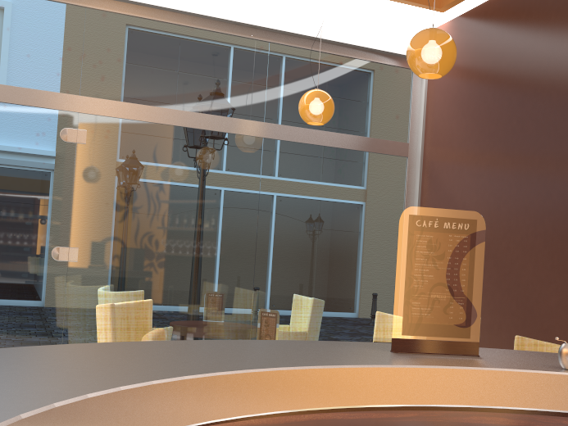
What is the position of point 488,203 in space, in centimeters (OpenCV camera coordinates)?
(176, -8, 618)

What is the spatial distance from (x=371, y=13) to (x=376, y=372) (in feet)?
19.7

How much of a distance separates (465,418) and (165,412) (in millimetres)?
951

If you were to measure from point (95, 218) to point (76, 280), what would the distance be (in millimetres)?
550

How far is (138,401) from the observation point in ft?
4.20

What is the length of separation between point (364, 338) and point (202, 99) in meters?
2.76

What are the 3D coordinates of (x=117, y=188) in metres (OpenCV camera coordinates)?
(-1.43, -0.21, 6.39)

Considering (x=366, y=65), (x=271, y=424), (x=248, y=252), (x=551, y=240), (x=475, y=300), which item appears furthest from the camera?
(x=366, y=65)

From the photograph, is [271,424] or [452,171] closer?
[271,424]

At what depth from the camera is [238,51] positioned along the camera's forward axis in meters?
6.81

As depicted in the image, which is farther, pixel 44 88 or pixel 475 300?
pixel 44 88

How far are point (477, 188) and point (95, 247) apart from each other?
132 inches

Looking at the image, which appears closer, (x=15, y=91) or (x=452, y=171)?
(x=15, y=91)

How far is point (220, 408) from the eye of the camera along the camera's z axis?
1.46 m

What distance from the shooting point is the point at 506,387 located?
1.77 m

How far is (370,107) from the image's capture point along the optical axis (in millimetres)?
7246

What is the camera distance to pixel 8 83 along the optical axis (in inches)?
241

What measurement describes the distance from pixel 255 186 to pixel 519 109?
96.3 inches

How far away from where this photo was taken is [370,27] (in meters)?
7.19

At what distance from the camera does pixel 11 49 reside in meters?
6.16

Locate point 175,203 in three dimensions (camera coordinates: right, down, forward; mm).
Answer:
(-958, -80, 6547)

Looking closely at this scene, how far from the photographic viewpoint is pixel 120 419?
4.06 ft

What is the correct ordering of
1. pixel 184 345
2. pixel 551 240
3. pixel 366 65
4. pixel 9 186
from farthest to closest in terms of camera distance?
pixel 366 65
pixel 9 186
pixel 551 240
pixel 184 345
